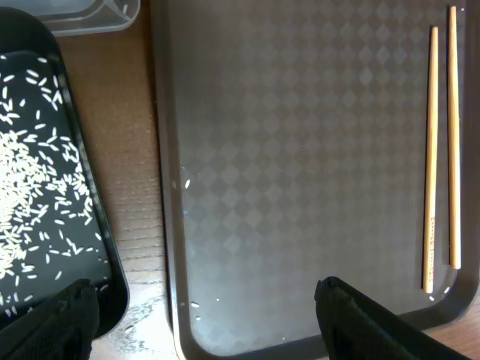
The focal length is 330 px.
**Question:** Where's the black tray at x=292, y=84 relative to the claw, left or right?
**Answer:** right

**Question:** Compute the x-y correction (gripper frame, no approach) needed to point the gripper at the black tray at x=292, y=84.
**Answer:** right: 2.7 inches / up: 1.1 inches

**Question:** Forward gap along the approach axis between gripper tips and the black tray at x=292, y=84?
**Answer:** 7.4 inches

